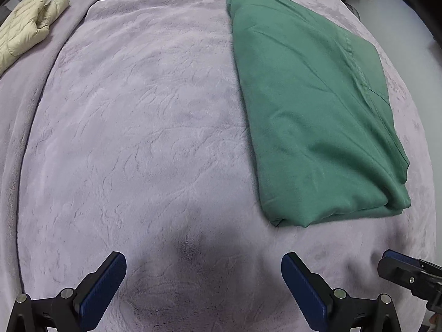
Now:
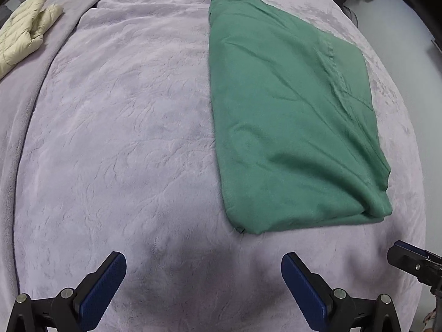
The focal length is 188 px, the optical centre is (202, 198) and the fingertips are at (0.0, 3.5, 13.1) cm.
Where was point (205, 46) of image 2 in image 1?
[226, 35]
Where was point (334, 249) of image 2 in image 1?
[361, 242]
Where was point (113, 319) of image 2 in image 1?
[136, 328]
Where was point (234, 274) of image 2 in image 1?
[270, 272]
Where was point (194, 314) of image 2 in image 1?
[228, 317]
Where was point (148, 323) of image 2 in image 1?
[177, 330]
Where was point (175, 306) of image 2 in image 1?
[208, 310]
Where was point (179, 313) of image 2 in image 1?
[212, 317]
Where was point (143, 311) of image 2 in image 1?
[171, 317]
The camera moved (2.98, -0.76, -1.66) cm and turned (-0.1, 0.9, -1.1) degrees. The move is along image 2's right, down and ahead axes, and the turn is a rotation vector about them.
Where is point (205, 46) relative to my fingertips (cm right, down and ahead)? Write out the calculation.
In image 1: (226, 35)
Lens distortion: too large to triangulate
Estimated depth ≈ 20.0 cm
Right of the camera ≈ 0.4 cm
Down from the camera ≈ -21.4 cm
Offset = (right, down, depth) - fingertips = (0.4, -21.4, 20.0) - (0.0, 3.5, 13.1) = (0.4, -24.9, 6.9) cm
If I closed now, would that point be between the fingertips? no
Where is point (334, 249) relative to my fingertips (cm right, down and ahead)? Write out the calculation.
In image 1: (361, 242)
Lens distortion: too large to triangulate
Estimated depth ≈ 19.0 cm
Right of the camera ≈ 16.9 cm
Down from the camera ≈ 6.5 cm
Offset = (right, down, depth) - fingertips = (16.9, 6.5, 19.0) - (0.0, 3.5, 13.1) = (16.9, 3.0, 5.9) cm
If I closed now, would that point be between the fingertips? no
